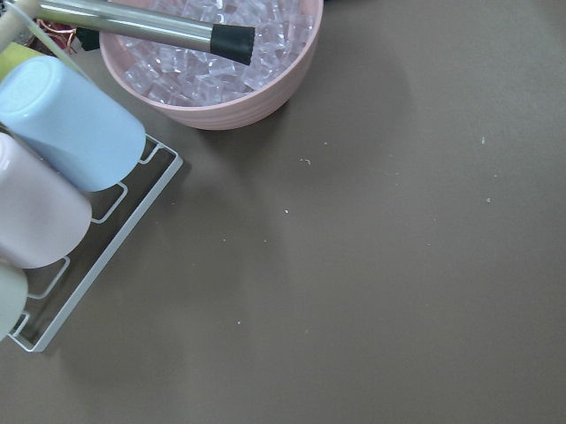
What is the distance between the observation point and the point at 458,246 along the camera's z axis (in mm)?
353

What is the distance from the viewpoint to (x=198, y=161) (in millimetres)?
414

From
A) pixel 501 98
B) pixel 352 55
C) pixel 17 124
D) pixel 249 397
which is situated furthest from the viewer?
pixel 352 55

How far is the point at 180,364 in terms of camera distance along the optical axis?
1.155ft

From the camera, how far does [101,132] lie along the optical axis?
0.29 m

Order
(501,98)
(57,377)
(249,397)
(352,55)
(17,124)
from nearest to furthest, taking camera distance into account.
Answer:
(17,124), (249,397), (57,377), (501,98), (352,55)

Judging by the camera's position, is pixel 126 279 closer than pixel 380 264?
No

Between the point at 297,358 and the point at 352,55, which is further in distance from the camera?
the point at 352,55

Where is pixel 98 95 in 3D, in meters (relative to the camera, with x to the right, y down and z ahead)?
(-0.133, -0.086, 0.296)

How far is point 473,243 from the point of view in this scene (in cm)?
35.2

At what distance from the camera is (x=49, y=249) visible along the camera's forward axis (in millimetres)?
296

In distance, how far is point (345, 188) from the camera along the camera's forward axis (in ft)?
1.26

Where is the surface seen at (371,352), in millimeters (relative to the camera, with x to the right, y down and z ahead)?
(72, 112, 334)

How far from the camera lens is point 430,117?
0.40 meters

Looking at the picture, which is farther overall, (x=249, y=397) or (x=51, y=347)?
(x=51, y=347)

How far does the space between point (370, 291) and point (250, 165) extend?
0.539 feet

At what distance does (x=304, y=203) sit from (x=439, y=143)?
13.8cm

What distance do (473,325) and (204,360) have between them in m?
0.22

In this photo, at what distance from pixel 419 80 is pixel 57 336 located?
0.42 meters

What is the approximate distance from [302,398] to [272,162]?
21.3 cm

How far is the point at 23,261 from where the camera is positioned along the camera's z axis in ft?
0.97

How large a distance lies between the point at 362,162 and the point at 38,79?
0.27m

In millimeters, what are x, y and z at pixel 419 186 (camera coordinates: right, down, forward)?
(124, -25, 375)
